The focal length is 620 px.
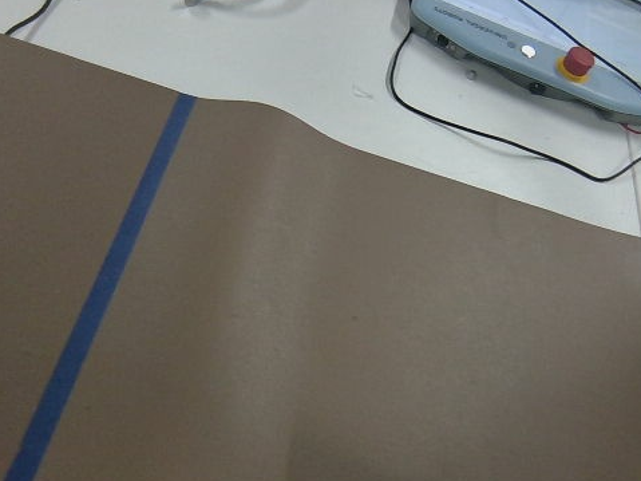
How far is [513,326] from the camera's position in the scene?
0.35m

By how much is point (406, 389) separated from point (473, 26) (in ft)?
1.35

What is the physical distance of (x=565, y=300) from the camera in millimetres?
373

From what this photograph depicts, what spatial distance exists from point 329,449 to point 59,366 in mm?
125

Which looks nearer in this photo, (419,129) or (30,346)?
(30,346)

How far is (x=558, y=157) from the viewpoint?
0.59 m

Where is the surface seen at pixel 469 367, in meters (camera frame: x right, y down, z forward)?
(0.080, 0.069, 0.329)

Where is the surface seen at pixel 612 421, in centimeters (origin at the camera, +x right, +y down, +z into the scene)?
(16.3, 10.1, 33.6)

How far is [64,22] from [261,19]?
0.558 feet

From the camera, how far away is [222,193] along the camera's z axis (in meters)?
0.35

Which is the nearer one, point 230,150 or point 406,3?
point 230,150

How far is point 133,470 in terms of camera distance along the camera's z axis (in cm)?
25.9

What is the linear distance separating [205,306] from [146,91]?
14.0 centimetres

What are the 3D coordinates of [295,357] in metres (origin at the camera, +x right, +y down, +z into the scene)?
(-0.012, 0.057, 0.306)

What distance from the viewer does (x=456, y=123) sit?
1.908 ft

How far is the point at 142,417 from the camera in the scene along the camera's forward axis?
0.27m

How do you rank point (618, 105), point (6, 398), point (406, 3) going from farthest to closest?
point (406, 3), point (618, 105), point (6, 398)

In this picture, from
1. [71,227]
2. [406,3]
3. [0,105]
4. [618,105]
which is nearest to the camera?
[71,227]

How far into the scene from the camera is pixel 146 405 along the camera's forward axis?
0.28 m

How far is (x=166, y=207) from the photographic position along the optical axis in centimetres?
33.2

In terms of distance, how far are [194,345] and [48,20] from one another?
36.0 cm

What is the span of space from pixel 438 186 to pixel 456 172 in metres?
0.17

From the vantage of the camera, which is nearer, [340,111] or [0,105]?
[0,105]
